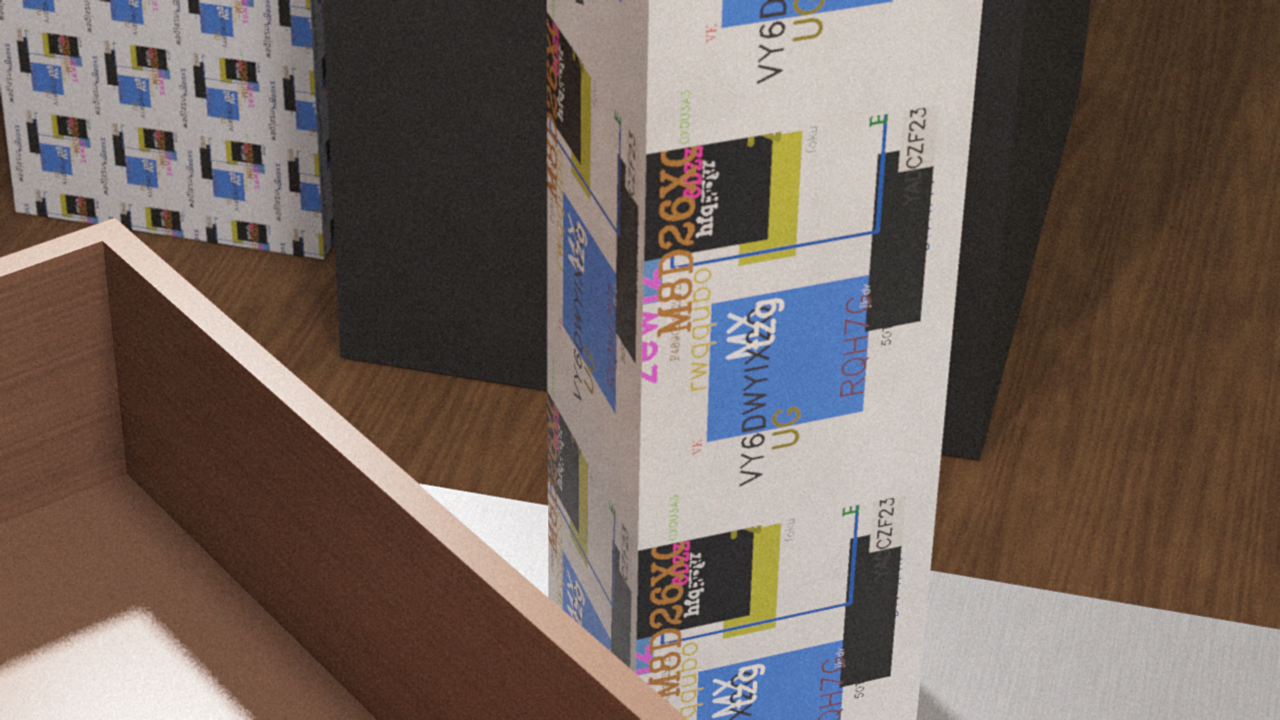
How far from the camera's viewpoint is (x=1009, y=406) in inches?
95.21

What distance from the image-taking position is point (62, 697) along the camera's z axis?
27.41 inches

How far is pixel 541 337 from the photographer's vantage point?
7.845 feet

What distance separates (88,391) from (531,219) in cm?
158.7

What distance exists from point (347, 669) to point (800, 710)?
0.108 m

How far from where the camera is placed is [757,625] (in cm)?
65.4

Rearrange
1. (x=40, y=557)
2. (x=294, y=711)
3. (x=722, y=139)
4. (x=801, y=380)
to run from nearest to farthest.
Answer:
(x=722, y=139)
(x=801, y=380)
(x=294, y=711)
(x=40, y=557)

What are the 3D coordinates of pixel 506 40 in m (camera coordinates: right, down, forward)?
(-0.102, -0.244, 2.244)

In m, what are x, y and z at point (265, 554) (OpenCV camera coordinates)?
(-0.091, 0.047, 0.712)

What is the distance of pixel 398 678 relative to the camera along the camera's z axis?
67.4cm

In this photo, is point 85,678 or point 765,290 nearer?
point 765,290

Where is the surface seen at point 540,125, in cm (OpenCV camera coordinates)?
(-7.7, -18.2, 227.9)

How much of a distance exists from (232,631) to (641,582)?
5.12 inches

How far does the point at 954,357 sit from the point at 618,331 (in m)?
1.705

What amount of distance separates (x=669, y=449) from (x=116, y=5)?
6.389 feet

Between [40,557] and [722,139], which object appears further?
[40,557]

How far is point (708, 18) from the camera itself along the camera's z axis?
1.845ft

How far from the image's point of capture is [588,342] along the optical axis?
0.638 meters

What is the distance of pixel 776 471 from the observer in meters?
0.631

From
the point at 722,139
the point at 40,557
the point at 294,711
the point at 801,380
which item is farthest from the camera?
the point at 40,557

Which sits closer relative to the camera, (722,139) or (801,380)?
(722,139)

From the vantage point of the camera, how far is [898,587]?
2.175 feet

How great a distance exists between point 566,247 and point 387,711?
12.3 centimetres
